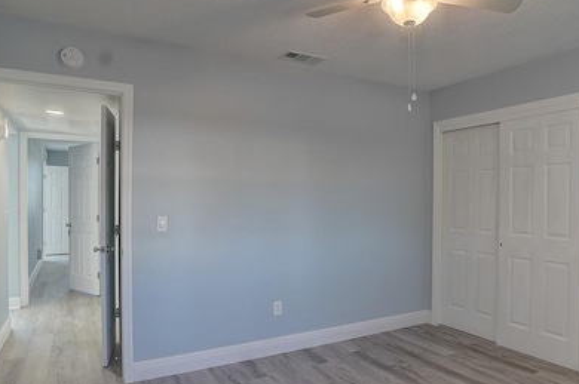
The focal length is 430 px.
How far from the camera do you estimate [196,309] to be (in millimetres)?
3463

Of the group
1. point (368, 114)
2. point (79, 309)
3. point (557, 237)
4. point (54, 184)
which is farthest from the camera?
point (54, 184)

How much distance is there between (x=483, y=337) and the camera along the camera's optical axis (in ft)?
12.9

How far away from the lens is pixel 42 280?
7413 mm

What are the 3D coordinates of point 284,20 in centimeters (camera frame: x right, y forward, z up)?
(-2, 289, 112)

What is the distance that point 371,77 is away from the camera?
4.15m

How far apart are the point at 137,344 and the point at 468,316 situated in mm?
3020

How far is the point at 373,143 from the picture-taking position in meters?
4.26

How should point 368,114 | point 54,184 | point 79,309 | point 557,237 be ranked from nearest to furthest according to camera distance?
point 557,237, point 368,114, point 79,309, point 54,184

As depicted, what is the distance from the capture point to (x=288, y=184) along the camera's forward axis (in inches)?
151

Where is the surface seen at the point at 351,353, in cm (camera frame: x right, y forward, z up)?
(55, 367, -141)

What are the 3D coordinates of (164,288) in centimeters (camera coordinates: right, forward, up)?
(-92, 336, -73)

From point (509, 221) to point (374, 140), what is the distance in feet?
4.88

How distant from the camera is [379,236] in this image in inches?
168

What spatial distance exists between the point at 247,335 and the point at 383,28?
2618mm

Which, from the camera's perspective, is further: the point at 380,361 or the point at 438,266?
the point at 438,266

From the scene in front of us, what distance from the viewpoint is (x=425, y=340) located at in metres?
3.94

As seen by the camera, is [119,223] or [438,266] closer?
[119,223]

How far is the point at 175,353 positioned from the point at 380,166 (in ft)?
8.21

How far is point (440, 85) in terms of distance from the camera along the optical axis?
4.30 metres

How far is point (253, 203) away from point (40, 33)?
1838 millimetres

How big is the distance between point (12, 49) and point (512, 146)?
3.80 metres

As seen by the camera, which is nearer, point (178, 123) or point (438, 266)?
point (178, 123)
